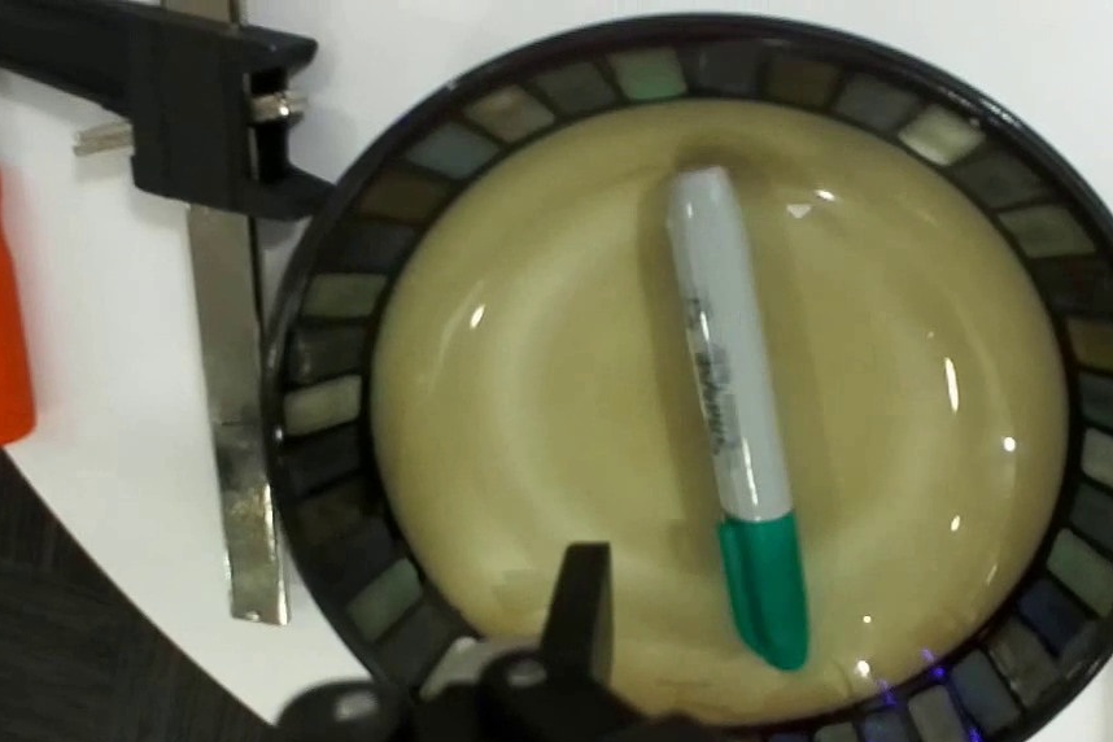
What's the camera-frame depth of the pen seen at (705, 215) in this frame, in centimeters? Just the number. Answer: 21.8
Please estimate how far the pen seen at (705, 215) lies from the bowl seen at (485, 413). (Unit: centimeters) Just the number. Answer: 7.8
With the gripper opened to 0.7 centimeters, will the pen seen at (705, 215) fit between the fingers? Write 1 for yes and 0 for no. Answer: 0
